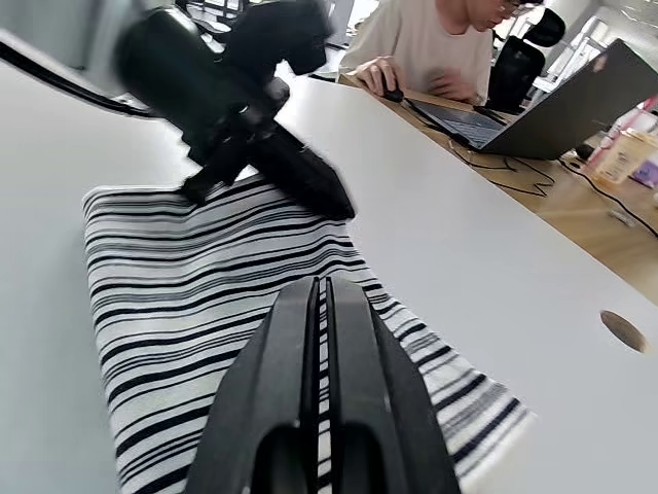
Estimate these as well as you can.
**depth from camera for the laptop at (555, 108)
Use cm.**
55.1 cm

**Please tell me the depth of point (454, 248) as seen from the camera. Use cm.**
32.2 cm

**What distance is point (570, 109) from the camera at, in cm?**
56.8 cm

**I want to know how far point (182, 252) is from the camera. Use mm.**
199 mm

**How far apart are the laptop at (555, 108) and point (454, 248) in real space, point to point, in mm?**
442 mm

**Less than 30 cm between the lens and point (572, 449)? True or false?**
true

